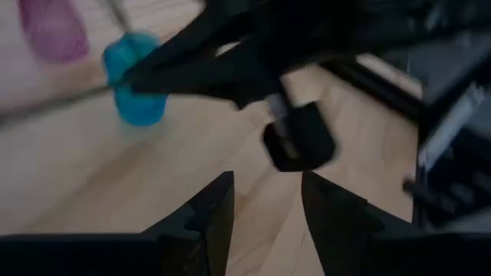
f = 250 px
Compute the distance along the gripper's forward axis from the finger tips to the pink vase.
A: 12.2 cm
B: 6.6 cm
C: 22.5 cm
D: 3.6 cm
C
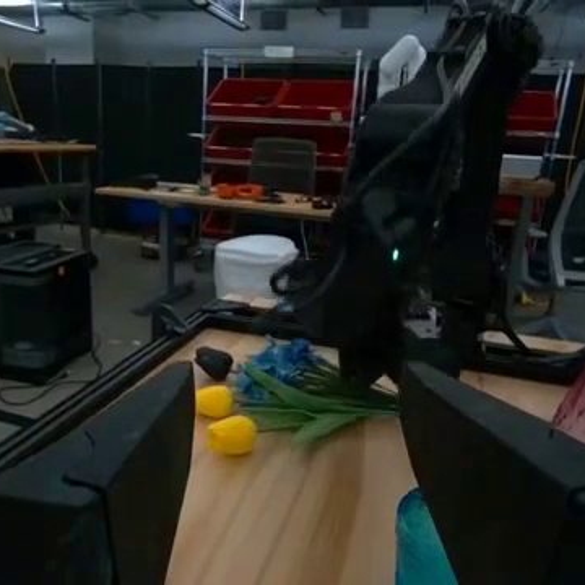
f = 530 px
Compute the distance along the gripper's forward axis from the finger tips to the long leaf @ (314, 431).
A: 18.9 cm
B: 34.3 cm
B
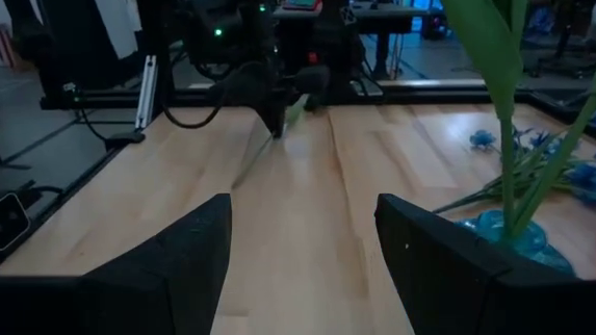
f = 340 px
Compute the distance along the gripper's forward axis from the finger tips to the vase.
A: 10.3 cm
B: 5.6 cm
B
